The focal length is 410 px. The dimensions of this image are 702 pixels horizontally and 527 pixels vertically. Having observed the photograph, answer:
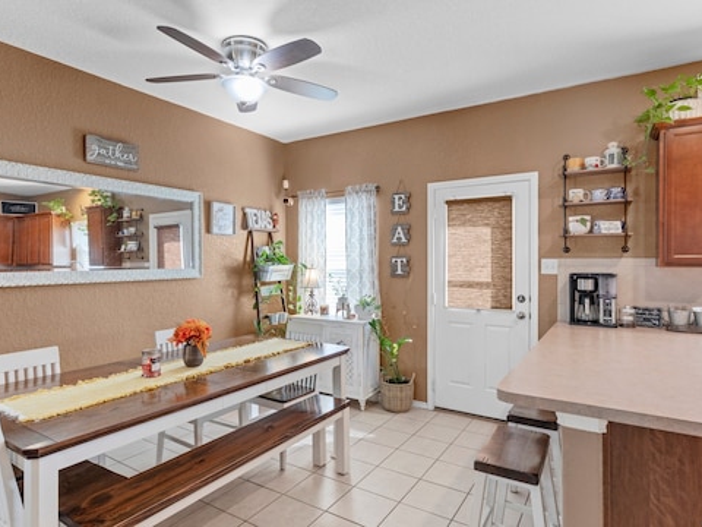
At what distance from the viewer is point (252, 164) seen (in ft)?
14.2

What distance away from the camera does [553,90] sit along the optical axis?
333cm

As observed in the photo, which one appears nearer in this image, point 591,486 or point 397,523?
point 591,486

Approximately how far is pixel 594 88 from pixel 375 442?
3202 millimetres

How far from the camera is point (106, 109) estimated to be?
3034mm

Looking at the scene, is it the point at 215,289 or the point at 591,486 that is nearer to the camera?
the point at 591,486

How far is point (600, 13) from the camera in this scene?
2336 millimetres

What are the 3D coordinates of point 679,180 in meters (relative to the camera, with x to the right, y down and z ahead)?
(2.09, -0.53, 2.68)

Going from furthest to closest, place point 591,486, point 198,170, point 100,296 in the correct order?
point 198,170
point 100,296
point 591,486

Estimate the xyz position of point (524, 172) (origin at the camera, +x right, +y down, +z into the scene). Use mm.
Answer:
(1429, -757, 3433)

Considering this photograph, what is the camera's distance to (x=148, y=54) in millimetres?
2682

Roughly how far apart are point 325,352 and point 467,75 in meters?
2.27

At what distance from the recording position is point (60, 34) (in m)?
2.43

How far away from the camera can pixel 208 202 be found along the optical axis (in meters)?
3.84

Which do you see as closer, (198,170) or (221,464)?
(221,464)

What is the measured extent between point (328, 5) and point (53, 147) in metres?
2.06

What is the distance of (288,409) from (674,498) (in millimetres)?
1957

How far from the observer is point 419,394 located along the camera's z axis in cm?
394

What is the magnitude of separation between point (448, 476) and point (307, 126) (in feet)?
11.0

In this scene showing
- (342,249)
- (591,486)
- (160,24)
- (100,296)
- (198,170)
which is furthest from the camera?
(342,249)

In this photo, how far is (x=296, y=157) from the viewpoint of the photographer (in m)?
4.68

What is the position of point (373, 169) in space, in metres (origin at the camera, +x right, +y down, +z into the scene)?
(0.22, -0.96, 4.18)

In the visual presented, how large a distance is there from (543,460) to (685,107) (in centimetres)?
246
